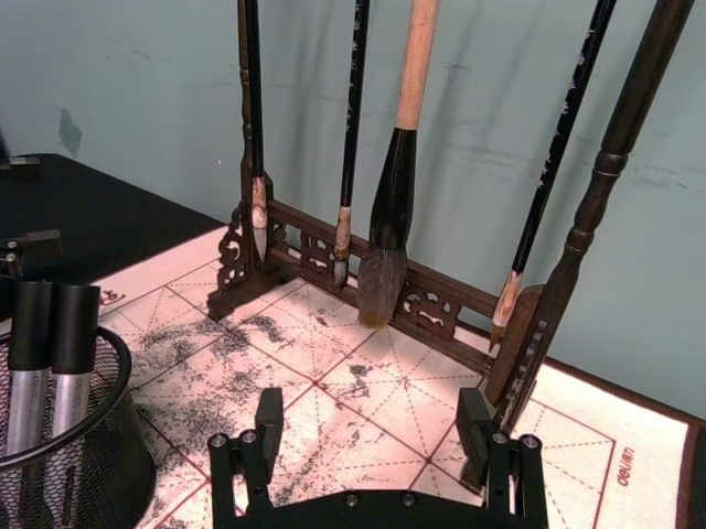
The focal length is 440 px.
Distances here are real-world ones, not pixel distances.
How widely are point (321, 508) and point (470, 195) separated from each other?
0.314 meters

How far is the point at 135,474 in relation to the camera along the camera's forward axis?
0.235m

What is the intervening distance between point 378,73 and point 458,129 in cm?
8.4

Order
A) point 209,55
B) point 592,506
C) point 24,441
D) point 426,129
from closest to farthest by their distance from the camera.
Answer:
point 24,441 < point 592,506 < point 426,129 < point 209,55

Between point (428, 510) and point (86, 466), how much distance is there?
17.2 cm

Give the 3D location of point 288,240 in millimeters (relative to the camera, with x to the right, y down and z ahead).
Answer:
(-59, -23, 419)

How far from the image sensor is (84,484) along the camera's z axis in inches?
7.89

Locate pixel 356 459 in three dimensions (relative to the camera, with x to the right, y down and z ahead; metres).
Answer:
(0.004, 0.128, 0.284)

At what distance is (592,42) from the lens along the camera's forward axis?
178 millimetres

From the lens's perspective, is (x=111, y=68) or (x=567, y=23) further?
(x=111, y=68)

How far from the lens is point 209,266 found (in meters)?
0.459

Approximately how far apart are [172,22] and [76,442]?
449 mm

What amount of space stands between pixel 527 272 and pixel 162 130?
46.7 cm

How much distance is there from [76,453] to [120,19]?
1.687 ft

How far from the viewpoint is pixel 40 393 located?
21.5cm

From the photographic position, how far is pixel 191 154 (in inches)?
21.29

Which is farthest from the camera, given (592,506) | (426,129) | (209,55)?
(209,55)

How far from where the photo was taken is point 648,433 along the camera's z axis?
0.313 meters

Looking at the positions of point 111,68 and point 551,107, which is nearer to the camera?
point 551,107

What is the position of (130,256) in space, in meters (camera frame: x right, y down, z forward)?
(-0.237, -0.009, 0.467)

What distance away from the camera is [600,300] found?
0.343 m

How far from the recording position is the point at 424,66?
0.218 m

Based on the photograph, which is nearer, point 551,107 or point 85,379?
point 85,379
